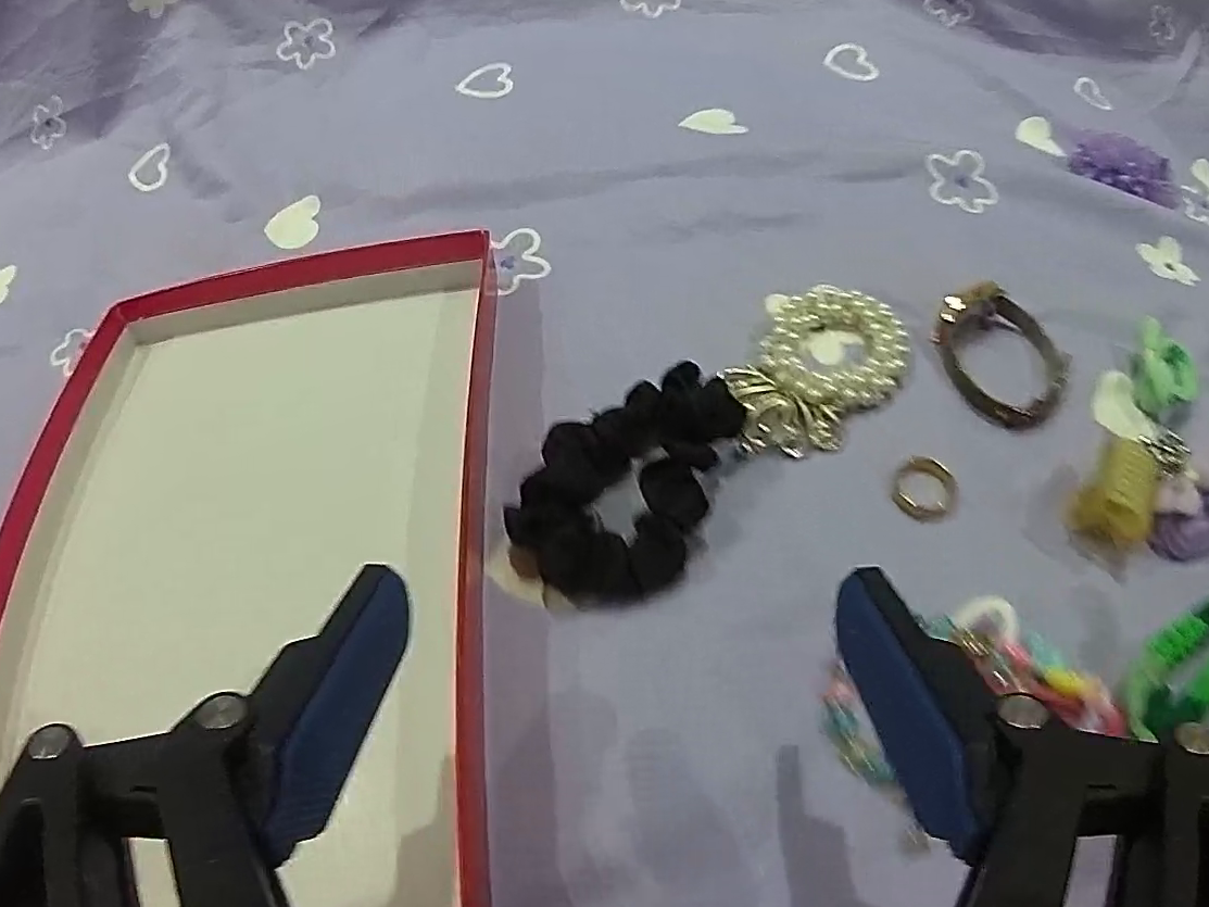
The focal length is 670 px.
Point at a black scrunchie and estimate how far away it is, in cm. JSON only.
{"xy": [667, 427], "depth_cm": 21.4}
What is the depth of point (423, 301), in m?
0.293
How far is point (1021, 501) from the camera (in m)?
0.209
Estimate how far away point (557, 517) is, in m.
0.194
